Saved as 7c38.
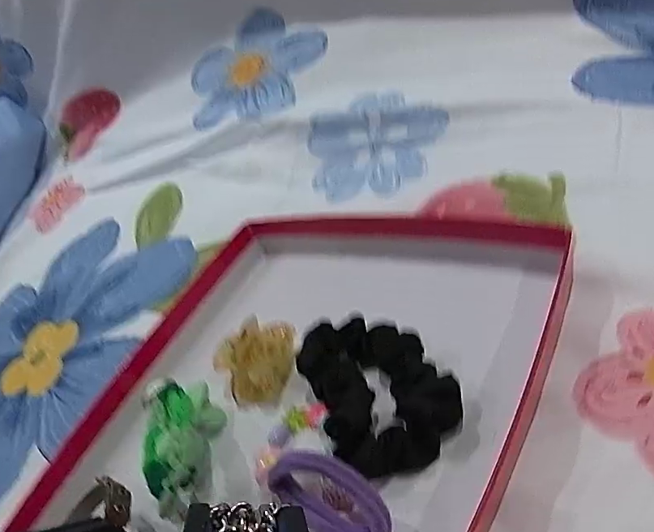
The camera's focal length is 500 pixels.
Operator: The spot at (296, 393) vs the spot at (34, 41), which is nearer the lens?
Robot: The spot at (296, 393).
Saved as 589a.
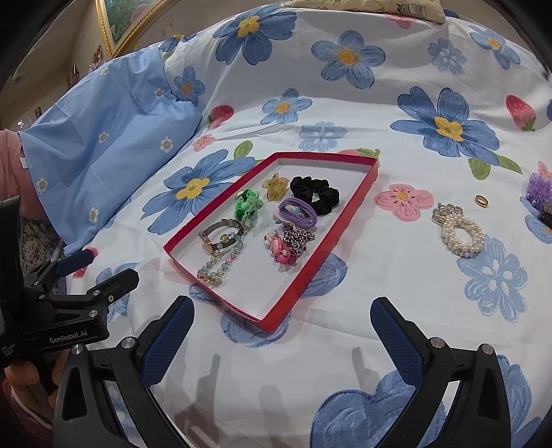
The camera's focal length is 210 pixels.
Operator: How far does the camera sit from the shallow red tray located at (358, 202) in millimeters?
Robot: 258 millimetres.
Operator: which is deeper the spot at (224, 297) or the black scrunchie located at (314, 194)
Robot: The black scrunchie located at (314, 194).
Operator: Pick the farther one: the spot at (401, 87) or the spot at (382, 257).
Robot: The spot at (401, 87).
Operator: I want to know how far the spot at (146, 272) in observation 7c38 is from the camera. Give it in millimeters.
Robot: 367 millimetres.
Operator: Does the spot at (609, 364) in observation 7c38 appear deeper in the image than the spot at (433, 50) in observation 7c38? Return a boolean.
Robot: False
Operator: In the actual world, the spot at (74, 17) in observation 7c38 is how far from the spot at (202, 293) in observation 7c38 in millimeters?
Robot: 409 millimetres.
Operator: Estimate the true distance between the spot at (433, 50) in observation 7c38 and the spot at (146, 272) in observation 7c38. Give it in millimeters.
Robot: 296 millimetres.
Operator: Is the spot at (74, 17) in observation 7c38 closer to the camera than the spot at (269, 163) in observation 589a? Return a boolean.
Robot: False
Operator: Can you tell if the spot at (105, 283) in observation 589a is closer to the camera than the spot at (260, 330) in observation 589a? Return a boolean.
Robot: True
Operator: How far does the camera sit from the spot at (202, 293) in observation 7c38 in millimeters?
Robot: 309 millimetres.
